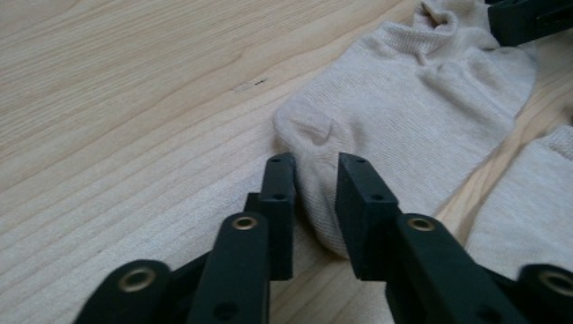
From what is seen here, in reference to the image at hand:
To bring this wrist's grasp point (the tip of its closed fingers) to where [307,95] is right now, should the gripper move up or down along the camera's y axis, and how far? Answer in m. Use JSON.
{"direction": "up", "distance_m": 0.037}

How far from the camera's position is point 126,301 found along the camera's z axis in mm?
53

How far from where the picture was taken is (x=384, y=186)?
0.077 metres

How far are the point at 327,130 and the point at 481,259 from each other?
0.219 ft

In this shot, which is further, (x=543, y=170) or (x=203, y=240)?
(x=543, y=170)

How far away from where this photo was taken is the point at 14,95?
13.1 centimetres

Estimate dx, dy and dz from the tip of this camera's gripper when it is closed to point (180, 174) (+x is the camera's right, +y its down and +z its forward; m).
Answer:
(-0.052, -0.002, 0.003)

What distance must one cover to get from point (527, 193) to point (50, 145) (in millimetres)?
199

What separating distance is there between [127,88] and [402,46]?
0.140 m

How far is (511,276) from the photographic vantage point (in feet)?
0.295

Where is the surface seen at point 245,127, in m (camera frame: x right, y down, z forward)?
(-0.018, -0.015, 0.130)

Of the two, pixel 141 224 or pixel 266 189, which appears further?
pixel 141 224

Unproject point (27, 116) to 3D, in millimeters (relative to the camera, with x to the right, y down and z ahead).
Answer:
(-112, -20, 125)

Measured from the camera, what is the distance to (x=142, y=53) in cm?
14.8

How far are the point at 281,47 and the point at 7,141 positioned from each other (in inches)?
5.07

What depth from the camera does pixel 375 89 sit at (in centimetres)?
13.4

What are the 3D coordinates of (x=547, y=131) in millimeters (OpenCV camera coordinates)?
(125, -15, 140)

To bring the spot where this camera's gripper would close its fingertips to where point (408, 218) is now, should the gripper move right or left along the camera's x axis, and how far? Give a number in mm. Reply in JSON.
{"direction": "right", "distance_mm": 19}

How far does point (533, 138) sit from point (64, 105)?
0.216m

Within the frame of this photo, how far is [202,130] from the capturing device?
0.128 m

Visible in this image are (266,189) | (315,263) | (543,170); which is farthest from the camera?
(543,170)

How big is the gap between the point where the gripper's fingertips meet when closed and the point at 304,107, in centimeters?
3.1

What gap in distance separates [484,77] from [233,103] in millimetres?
126

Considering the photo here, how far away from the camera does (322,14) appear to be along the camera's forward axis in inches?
6.81

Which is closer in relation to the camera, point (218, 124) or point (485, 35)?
point (218, 124)

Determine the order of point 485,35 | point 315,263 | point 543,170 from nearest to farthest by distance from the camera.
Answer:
point 315,263 < point 543,170 < point 485,35

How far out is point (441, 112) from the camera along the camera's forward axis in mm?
127
